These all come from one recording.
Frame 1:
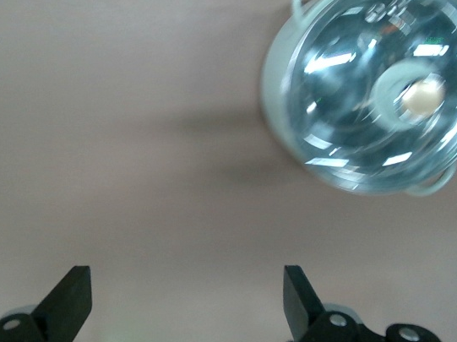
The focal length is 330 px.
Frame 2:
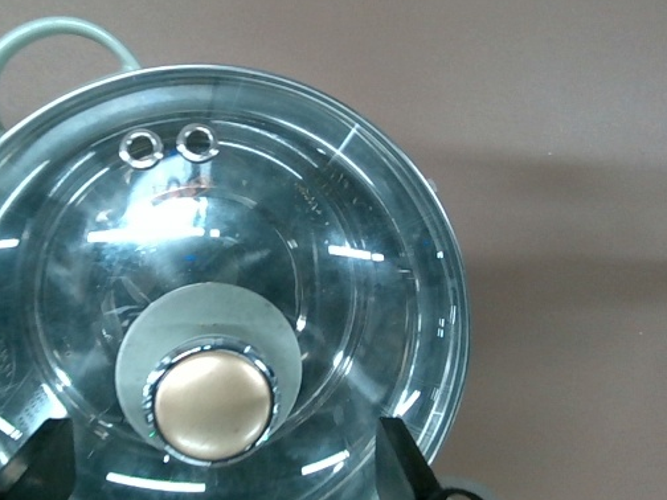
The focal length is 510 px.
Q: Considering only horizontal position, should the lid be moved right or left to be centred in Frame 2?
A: Right
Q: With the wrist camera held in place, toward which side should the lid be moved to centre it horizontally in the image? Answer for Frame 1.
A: Left
